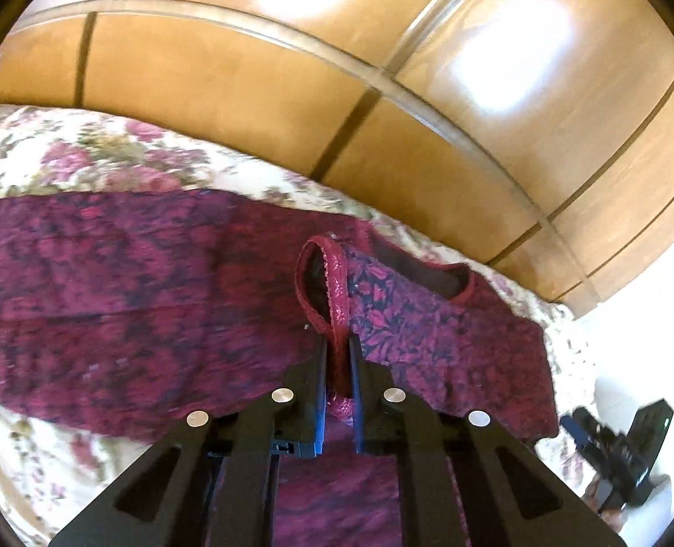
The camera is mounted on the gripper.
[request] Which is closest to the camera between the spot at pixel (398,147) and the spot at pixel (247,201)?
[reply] The spot at pixel (247,201)
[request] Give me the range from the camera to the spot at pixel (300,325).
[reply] 165 millimeters
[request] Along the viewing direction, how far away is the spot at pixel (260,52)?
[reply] 203 millimeters
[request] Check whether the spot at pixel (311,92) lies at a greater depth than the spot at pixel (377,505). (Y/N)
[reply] Y
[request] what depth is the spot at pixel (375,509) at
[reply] 118 millimeters
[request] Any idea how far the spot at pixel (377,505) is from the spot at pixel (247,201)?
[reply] 228 millimeters
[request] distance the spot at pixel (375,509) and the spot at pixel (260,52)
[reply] 390 millimeters
